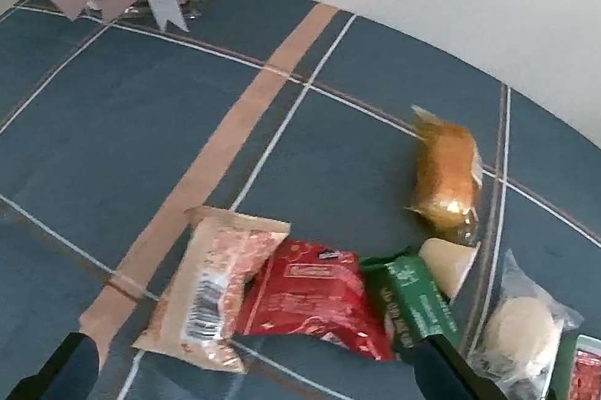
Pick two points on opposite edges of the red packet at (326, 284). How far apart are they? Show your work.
Actual span ≈ 5.3 cm
Edge pixels: (316, 336), (333, 250)
Span in the image = √((333 − 316)² + (336 − 250)²) = 88 px
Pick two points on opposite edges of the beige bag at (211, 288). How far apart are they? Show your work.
Actual span ≈ 9.2 cm
Edge pixels: (188, 361), (235, 213)
Span in the image = √((235 − 188)² + (361 − 213)²) = 155 px
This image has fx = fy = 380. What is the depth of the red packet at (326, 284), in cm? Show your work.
Depth = focal length × actual span ÷ span in the image = 380 × 5.3 ÷ 88 = 22.9 cm
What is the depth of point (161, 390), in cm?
21.4
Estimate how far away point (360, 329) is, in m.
0.210
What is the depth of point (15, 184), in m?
0.271
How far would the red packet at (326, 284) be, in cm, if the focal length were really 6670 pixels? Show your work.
Depth = focal length × actual span ÷ span in the image = 6670 × 5.3 ÷ 88 = 401.7 cm
